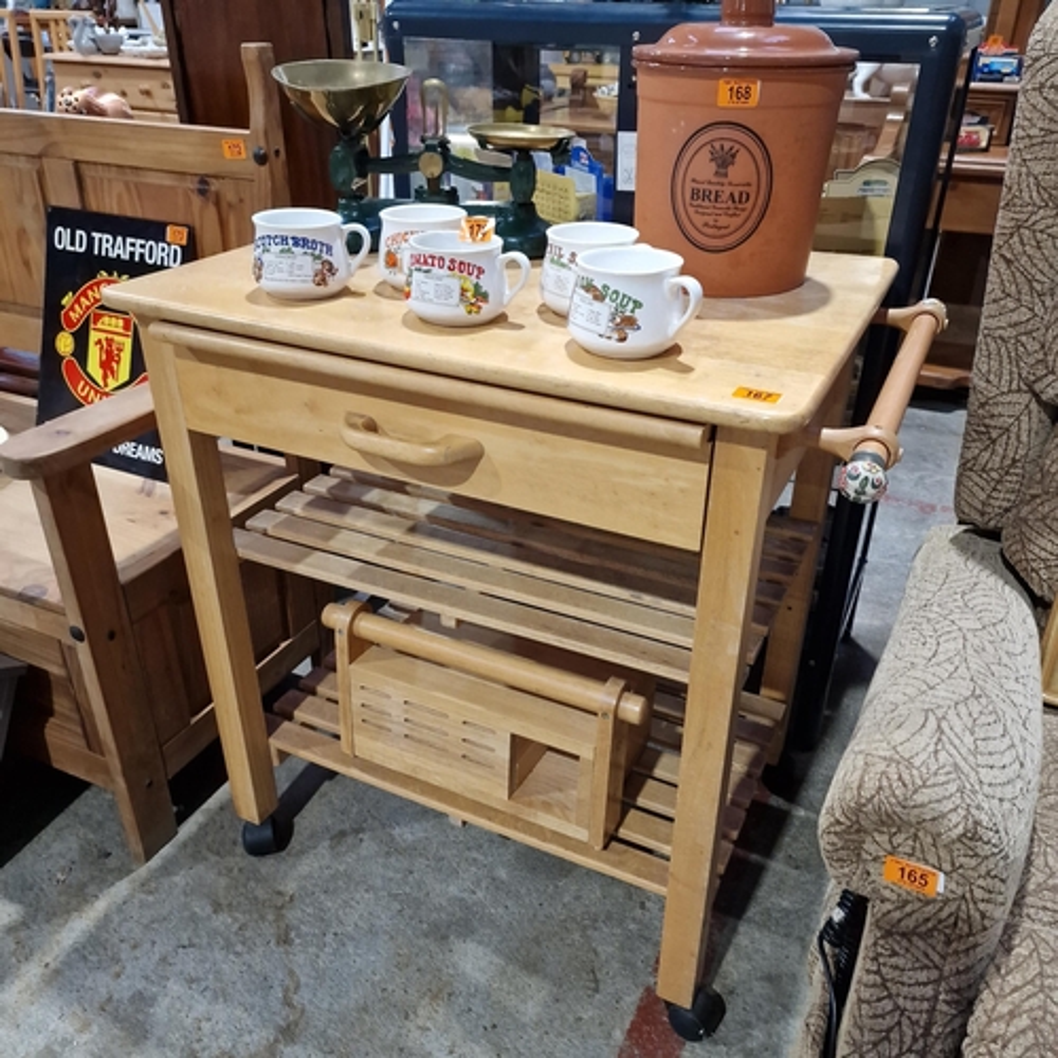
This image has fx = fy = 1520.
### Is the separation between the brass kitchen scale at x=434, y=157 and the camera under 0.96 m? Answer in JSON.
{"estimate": false}

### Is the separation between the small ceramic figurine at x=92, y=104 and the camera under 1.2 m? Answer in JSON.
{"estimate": false}

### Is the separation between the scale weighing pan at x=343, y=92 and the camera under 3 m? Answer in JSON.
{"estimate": true}

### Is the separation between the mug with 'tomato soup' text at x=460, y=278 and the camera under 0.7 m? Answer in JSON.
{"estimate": false}

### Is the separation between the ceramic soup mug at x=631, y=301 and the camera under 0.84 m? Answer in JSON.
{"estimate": false}

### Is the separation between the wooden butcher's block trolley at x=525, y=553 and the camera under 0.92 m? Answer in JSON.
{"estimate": false}

